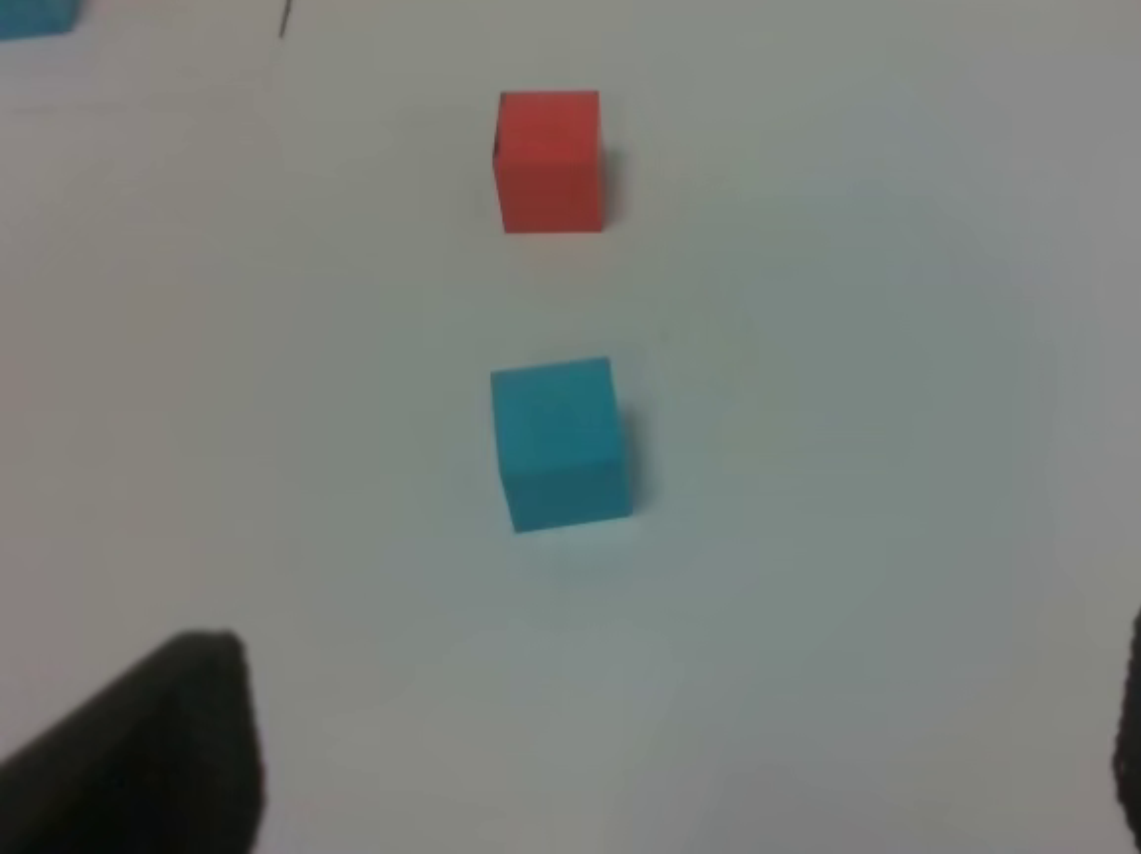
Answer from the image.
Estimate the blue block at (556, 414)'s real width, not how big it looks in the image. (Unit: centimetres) approx. 3.9 cm
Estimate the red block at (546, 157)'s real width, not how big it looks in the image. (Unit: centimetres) approx. 4.0 cm
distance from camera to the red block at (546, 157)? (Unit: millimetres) approx. 455 mm
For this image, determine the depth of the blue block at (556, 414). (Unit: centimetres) approx. 37.9 cm
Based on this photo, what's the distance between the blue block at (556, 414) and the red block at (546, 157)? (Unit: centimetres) approx. 12.2 cm
